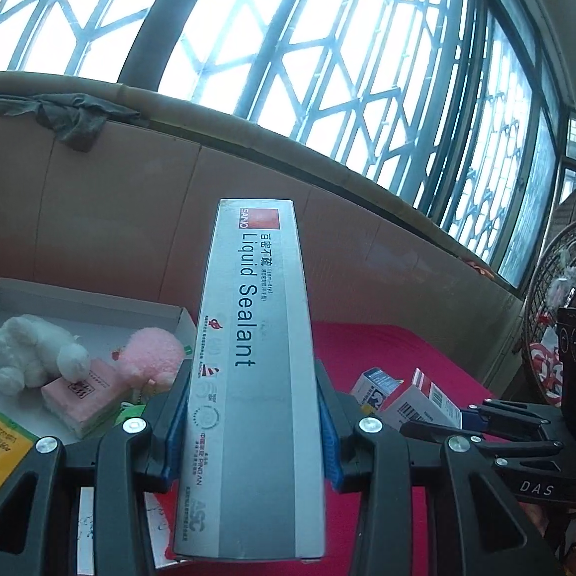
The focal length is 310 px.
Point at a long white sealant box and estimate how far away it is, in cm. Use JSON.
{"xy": [251, 497], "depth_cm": 7.0}
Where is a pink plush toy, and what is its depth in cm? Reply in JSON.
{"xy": [149, 362], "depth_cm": 23.3}
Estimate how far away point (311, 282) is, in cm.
55.5
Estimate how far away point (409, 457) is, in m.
0.064
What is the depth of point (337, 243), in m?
0.541
